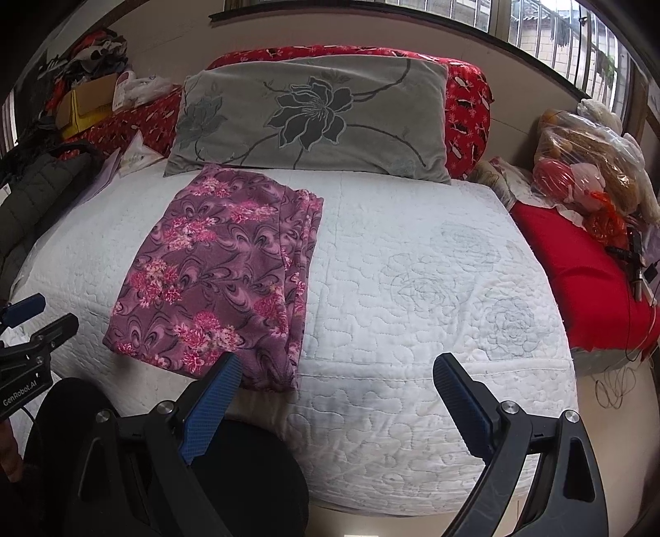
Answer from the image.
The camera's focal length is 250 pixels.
distance from camera to the bed located at <433, 289>?

About 27.7 centimeters.

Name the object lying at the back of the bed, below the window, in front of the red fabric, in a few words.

A grey pillow with a flower design

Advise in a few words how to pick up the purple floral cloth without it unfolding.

Grip all the folded layers together

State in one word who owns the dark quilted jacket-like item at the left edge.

Unknown

Looking at this photo, what's the depth of point <305, 298>?

Its depth is about 23.4 centimeters.

